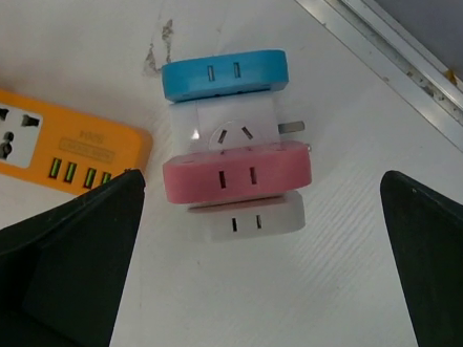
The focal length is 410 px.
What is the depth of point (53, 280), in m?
0.088
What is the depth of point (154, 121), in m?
0.283
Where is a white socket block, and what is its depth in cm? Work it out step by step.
Location: (274, 215)
Edge pixels: (194, 228), (304, 210)
Apparent size = sqrt((304 - 194)^2 + (228 - 210)^2) = 111 px
True size: about 6.0 cm
Distance = focal length * true size / apparent size = 410 * 6.0 / 111 = 22.2 cm
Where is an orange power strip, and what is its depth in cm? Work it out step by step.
Location: (53, 146)
Edge pixels: (49, 186), (71, 110)
Apparent size = sqrt((71 - 49)^2 + (186 - 110)^2) = 79 px
True size: about 4.8 cm
Distance = focal length * true size / apparent size = 410 * 4.8 / 79 = 24.9 cm
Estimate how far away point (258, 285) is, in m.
0.286
